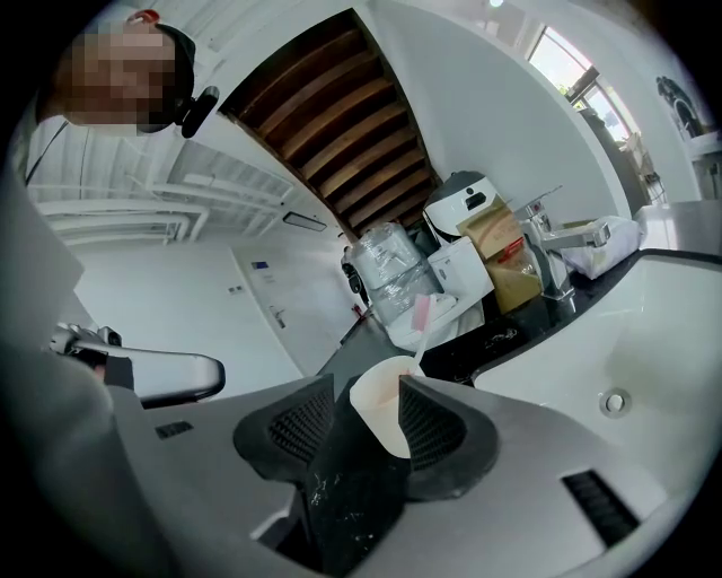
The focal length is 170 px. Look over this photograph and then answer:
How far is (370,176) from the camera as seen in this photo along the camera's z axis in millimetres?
1821

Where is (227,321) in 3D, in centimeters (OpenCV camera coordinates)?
(-150.7, 35.3, 158.5)

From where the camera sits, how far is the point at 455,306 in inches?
33.25

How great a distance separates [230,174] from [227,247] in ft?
3.181

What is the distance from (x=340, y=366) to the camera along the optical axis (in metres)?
2.210

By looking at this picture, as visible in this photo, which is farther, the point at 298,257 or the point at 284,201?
the point at 298,257

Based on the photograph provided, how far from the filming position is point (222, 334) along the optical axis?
4.841 feet

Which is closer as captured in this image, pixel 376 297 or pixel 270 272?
pixel 376 297

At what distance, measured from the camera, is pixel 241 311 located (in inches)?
70.86

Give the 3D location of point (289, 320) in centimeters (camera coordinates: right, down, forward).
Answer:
(-108.3, 45.1, 237.0)

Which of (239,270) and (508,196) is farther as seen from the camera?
(239,270)

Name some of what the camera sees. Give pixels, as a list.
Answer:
- cup (379,397)

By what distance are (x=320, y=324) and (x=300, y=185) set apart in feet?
7.411

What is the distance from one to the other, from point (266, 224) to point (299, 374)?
2361mm

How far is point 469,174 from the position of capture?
100.6 cm

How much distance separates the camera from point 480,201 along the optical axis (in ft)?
3.219

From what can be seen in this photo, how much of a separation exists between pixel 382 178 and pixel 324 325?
246.3cm

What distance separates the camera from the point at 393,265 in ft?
4.355
